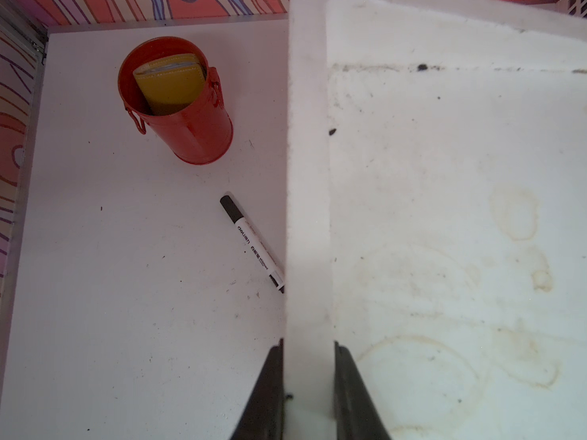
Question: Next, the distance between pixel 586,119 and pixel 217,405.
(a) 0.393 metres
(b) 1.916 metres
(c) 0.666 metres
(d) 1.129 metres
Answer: (a)

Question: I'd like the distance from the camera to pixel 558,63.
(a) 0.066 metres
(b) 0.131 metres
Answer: (b)

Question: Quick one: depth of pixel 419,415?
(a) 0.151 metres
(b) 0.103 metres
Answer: (b)

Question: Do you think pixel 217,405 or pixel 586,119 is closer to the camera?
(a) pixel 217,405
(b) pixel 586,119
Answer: (b)

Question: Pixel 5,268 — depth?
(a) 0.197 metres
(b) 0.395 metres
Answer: (b)

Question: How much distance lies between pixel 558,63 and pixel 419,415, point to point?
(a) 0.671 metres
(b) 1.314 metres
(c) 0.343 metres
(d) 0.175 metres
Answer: (d)

